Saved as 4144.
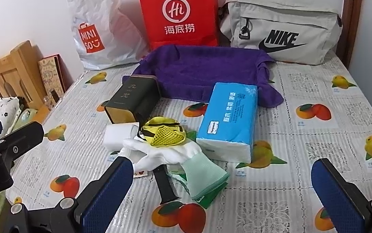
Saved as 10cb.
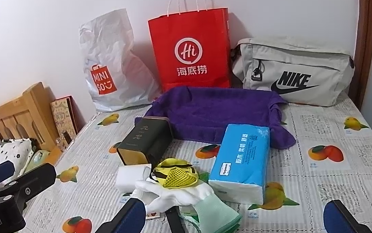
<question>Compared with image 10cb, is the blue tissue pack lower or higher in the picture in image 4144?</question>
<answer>Higher</answer>
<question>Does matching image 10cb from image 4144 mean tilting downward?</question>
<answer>No</answer>
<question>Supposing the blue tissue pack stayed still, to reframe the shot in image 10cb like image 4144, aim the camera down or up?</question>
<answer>Down</answer>
